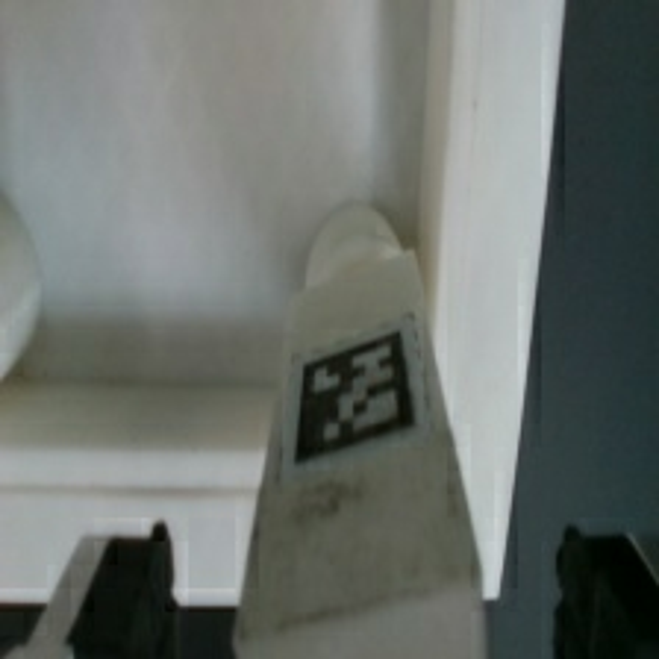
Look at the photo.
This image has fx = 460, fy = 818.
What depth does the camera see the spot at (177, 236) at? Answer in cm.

14.2

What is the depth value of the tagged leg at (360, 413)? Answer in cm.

7.9

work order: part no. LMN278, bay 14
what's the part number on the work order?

LMN278

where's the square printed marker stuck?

it's on the long off-white piece that tapers toward a rounded tip.

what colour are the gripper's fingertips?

the fingertips are black.

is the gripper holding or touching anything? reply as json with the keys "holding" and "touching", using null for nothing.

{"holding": null, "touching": null}

